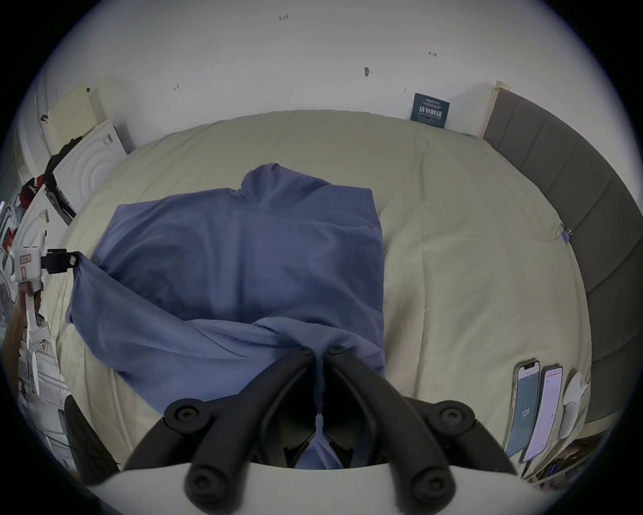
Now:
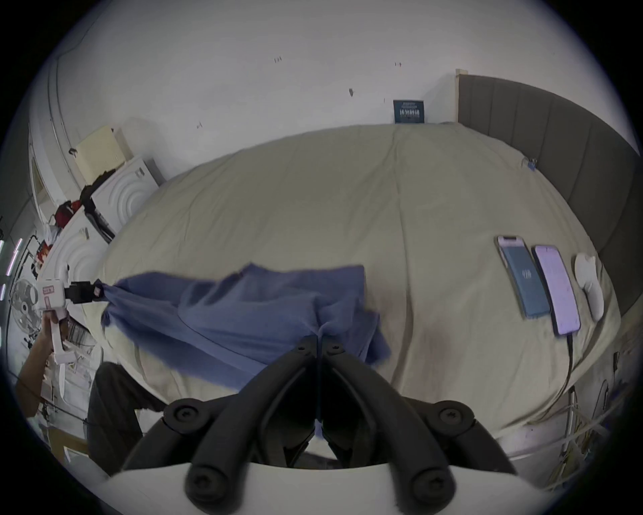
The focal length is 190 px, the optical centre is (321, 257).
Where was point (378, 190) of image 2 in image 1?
[396, 277]
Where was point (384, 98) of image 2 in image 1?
[405, 88]
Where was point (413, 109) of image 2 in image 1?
[435, 109]
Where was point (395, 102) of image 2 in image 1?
[417, 95]
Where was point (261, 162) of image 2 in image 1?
[228, 153]
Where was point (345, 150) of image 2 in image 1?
[350, 158]
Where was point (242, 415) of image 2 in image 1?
on the gripper
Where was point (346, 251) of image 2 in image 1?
hidden
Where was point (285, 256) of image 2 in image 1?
hidden
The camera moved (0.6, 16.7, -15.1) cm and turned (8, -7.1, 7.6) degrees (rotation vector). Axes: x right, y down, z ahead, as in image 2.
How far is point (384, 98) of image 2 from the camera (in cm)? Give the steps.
Same point in image 1: (405, 88)
Lens distortion: too large to triangulate
Depth by eye ≈ 76.4 cm
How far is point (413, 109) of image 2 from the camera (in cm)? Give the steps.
Same point in image 1: (435, 109)
Lens distortion: too large to triangulate
Depth by eye ≈ 77.4 cm
